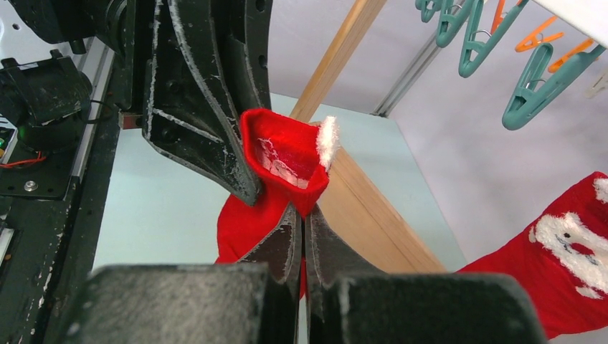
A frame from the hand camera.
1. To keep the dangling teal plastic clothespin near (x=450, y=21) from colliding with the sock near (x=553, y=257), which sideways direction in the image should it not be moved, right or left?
right
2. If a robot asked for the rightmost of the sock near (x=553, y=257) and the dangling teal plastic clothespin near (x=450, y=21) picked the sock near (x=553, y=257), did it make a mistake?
no
